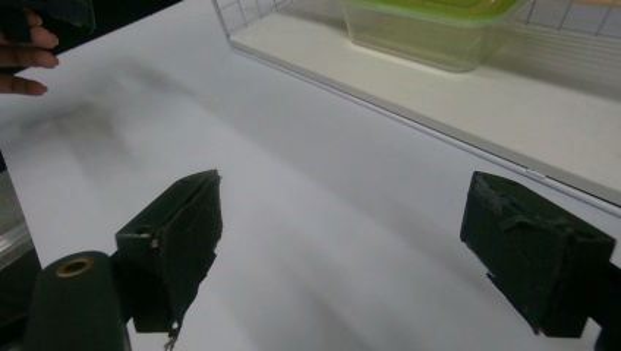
<question>Which is the far one, the point at <141, 32> or the point at <327, 63>?</question>
<answer>Farther: the point at <141, 32></answer>
<question>Of the point at <213, 304> and the point at <545, 53>, which sits deeper in the scene?</question>
<answer>The point at <545, 53> is deeper.</answer>
<question>What's the z-distance of the point at <576, 309> from the camera in metres?</question>
<answer>About 0.063 m from the camera.</answer>
<question>Which of the point at <437, 43> or the point at <380, 176> is the shorter distance from the camera?</question>
<answer>Pretty sure it's the point at <380, 176>.</answer>
<question>What's the 3D distance the point at <437, 43> to the point at <576, 309> in metres?</question>
<answer>Around 0.231 m.</answer>
